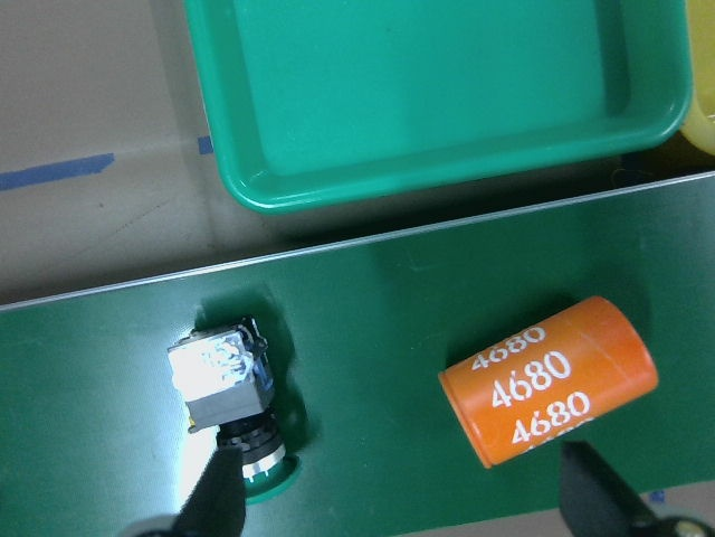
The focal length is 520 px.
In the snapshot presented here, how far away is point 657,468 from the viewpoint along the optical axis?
10.00 inches

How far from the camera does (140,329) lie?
246 mm

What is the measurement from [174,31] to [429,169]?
16.4 cm

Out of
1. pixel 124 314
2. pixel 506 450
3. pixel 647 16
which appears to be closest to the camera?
pixel 506 450

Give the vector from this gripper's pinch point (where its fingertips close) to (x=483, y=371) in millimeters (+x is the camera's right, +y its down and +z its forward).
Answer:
(39, -15, 54)

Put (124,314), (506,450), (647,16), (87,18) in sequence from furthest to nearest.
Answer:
(87,18) > (647,16) > (124,314) > (506,450)

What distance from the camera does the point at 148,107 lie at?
300mm

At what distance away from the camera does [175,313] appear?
245 millimetres

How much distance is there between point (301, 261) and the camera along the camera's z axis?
0.243 metres

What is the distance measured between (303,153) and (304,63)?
50 millimetres

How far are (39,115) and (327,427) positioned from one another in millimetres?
243

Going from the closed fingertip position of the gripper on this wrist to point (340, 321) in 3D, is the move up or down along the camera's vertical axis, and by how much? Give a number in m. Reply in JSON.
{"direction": "up", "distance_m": 0.032}

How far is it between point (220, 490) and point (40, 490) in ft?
0.638

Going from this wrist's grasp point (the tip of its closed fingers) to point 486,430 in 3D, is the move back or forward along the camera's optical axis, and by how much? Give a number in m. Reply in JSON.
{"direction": "forward", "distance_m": 0.047}

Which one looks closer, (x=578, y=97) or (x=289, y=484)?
(x=289, y=484)

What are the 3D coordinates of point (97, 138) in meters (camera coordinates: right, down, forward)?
(-0.153, -0.076, 0.303)

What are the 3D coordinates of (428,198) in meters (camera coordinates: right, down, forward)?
(0.040, -0.041, 0.306)

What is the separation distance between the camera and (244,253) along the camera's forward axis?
12.31 inches

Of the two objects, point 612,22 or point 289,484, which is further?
point 612,22

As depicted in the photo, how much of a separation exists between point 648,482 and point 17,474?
313 mm

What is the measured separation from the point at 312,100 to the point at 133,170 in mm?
113

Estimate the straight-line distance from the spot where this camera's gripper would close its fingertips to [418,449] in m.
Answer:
0.101

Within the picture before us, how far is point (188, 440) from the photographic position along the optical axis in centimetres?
25.4

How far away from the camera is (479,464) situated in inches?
10.05

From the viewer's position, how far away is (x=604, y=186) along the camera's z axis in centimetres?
30.5

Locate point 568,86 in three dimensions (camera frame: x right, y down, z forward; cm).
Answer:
(11.6, -10.1, 28.9)
